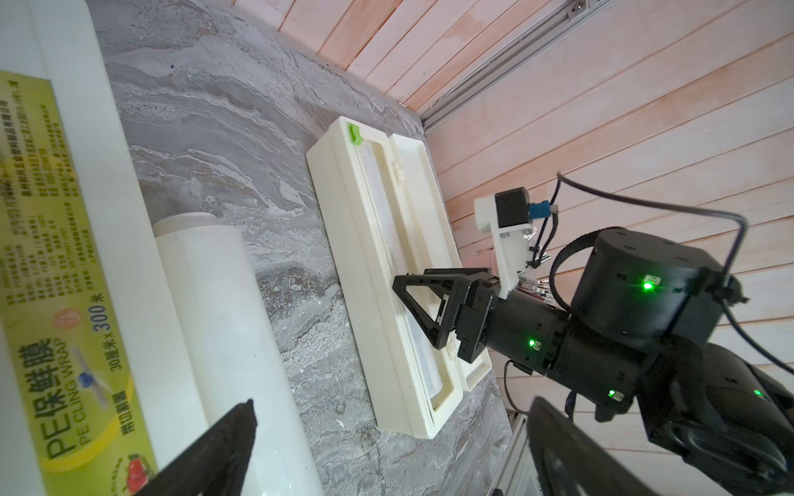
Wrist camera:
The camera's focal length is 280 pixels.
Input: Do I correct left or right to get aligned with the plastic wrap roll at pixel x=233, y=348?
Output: The answer is left.
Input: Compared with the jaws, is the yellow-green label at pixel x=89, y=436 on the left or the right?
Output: Left!
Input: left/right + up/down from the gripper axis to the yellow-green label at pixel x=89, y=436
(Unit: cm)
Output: Go 12.1 cm to the left and 2.4 cm down.
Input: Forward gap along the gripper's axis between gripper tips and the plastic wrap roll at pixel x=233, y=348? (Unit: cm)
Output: Still 7.0 cm.
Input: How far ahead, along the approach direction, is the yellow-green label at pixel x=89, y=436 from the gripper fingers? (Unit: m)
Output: Approximately 0.006 m.
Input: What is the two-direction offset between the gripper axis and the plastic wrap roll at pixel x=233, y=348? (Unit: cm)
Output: To center the plastic wrap roll at pixel x=233, y=348 on the tool axis, the gripper moves 9.9 cm to the left and 4.2 cm down.
